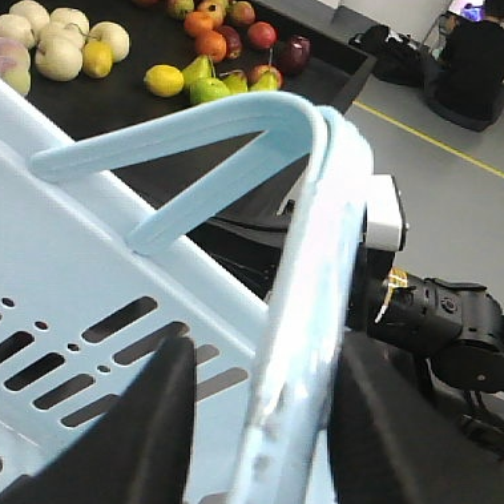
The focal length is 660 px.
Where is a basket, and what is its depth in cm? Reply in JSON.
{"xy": [21, 282], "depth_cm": 25.3}
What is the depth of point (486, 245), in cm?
333.9
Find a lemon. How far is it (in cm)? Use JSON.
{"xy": [164, 79], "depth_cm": 128.5}
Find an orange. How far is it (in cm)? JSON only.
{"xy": [210, 43], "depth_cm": 153.0}
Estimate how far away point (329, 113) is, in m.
0.158
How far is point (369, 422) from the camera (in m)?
0.090
